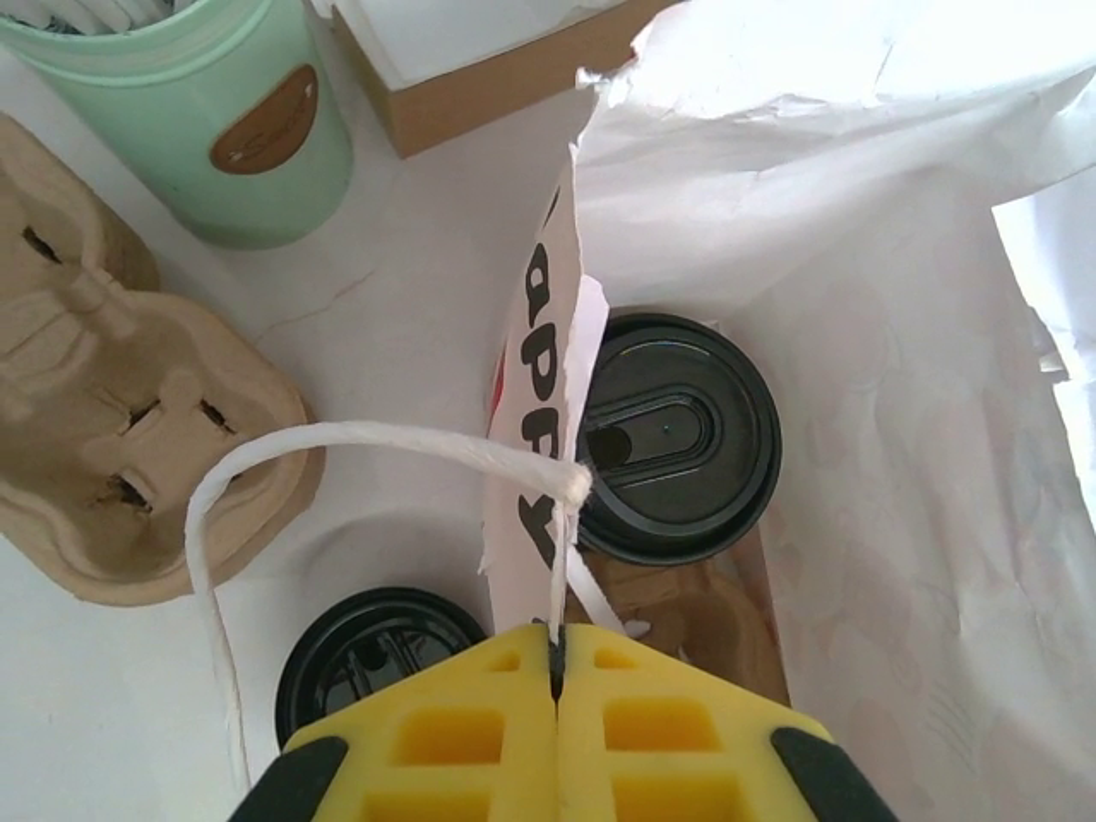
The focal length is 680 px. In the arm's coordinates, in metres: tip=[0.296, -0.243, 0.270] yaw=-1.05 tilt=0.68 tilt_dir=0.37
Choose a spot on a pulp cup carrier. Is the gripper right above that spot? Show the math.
Pulp cup carrier: at (120, 446)
Going straight down, the gripper lands at: (500, 588)
Offset right in the picture ≈ -0.163 m
Offset up in the picture ≈ 0.062 m
Picture right, in the arm's axes = (cos(yaw), sin(yaw)) = (cos(-1.05), sin(-1.05)) = (0.498, -0.867)
Picture up, in the arm's axes = (-sin(yaw), cos(yaw)) = (0.867, 0.498)
Move = offset right × picture right + offset up × picture up = -0.163 × (0.498, -0.867) + 0.062 × (0.867, 0.498) = (-0.027, 0.172) m
Goal = tip + move = (0.296, -0.243) + (-0.027, 0.172) = (0.269, -0.071) m
Distance to move = √((-0.027)² + 0.172²) = 0.174 m
Lined up (within 0.02 m)? 0.174 ≥ 0.02, so no
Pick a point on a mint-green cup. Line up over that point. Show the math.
Mint-green cup: at (189, 103)
Going straight down, the gripper lands at: (500, 588)
Offset right in the picture ≈ -0.117 m
Offset up in the picture ≈ 0.176 m
Picture right, in the arm's axes = (cos(yaw), sin(yaw)) = (cos(-1.05), sin(-1.05)) = (0.498, -0.867)
Picture up, in the arm's axes = (-sin(yaw), cos(yaw)) = (0.867, 0.498)
Move = offset right × picture right + offset up × picture up = -0.117 × (0.498, -0.867) + 0.176 × (0.867, 0.498) = (0.094, 0.189) m
Goal = tip + move = (0.296, -0.243) + (0.094, 0.189) = (0.390, -0.054) m
Distance to move = √(0.094² + 0.189²) = 0.211 m
Lined up before moving (within 0.02 m)? 0.211 ≥ 0.02, so no
